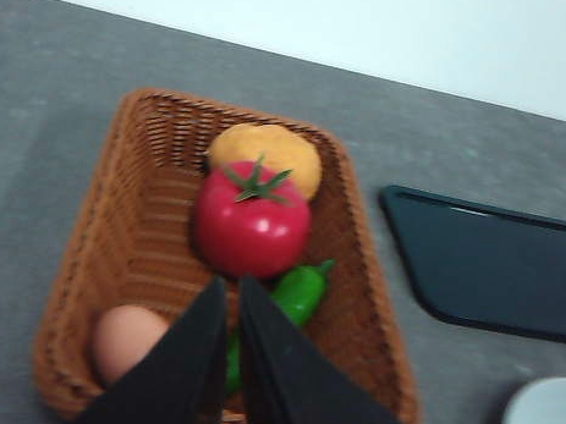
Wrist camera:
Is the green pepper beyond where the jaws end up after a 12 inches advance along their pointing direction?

No

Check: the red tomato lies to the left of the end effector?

No

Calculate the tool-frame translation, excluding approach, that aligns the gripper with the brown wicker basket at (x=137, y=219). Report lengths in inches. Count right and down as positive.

(-2.8, 4.5)

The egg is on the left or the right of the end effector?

left

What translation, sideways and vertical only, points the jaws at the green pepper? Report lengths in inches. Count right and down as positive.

(1.6, 5.3)

